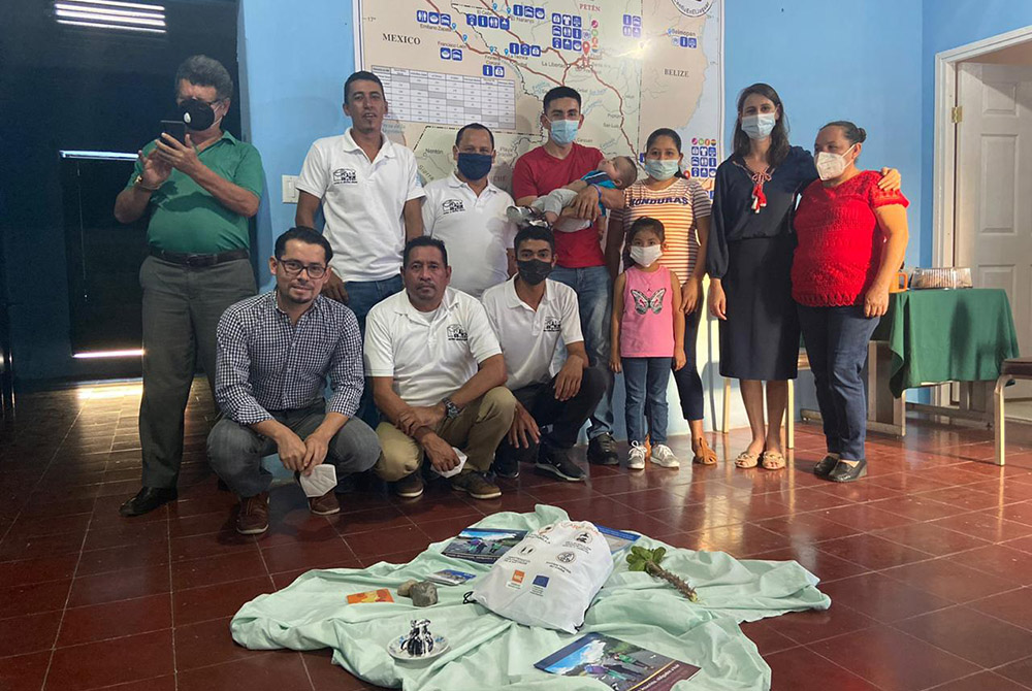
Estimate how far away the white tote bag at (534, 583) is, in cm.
189.0
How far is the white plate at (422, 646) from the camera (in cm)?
171.7
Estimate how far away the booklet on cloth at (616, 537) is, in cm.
246.7
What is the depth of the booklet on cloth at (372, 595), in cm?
202.3
